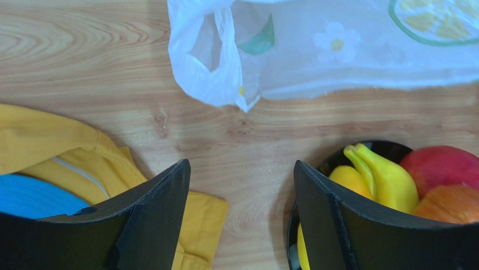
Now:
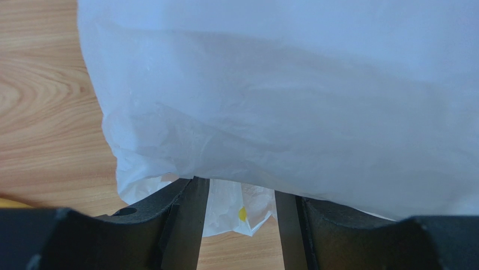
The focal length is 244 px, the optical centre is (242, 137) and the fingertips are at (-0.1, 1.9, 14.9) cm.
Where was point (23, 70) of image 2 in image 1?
[78, 21]
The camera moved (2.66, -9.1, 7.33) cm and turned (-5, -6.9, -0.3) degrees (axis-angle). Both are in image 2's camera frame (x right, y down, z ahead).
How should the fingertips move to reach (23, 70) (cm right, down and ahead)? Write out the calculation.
In image 1: (78, 21)
Lens distortion: small
Corrected for the turn = (78, 21) rotated by (5, 6.9, 0.3) degrees = (112, 2)
Parallax in x = 112 - 23 = 89 px
Pixels from centre = 112 - 242 = -130 px
Depth = (focal length * move right - pixels from centre * move ahead) / parallax = (244 * 2.66 - (-130) * 7.33) / 89 = (649.04 - (-952.9)) / 89 = 1601.94 / 89 = 18.0 cm
Right of the camera: about -16.4 cm
Down from the camera: about -5.0 cm
From the fingertips = (right, down, depth) - fingertips = (-16.4, -5.0, 18.0) - (-0.1, 1.9, 14.9) = (-16.3, -6.9, 3.1) cm
Between the fingers? no
